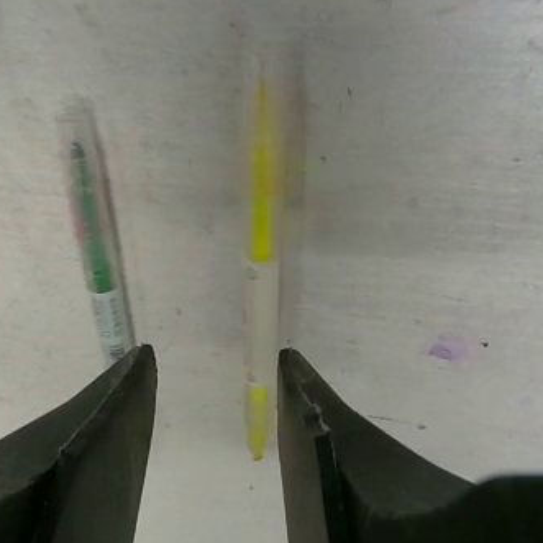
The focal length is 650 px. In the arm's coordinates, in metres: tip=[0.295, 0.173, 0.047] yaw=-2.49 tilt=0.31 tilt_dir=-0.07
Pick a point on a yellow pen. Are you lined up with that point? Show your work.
Yellow pen: at (264, 128)
Going straight down, the gripper lands at: (252, 268)
Offset right in the picture ≈ 0.002 m
Offset up in the picture ≈ 0.042 m
Picture right, in the arm's axes = (cos(yaw), sin(yaw)) = (cos(-2.49), sin(-2.49)) = (-0.795, -0.606)
Picture up, in the arm's axes = (-sin(yaw), cos(yaw)) = (0.606, -0.795)
Move = offset right × picture right + offset up × picture up = 0.002 × (-0.795, -0.606) + 0.042 × (0.606, -0.795) = (0.024, -0.035) m
Target = tip + move = (0.295, 0.173) + (0.024, -0.035) = (0.319, 0.138) m
Distance to move = √(0.024² + (-0.035)²) = 0.042 m
Lined up (within 0.02 m)? 0.042 ≥ 0.02, so no
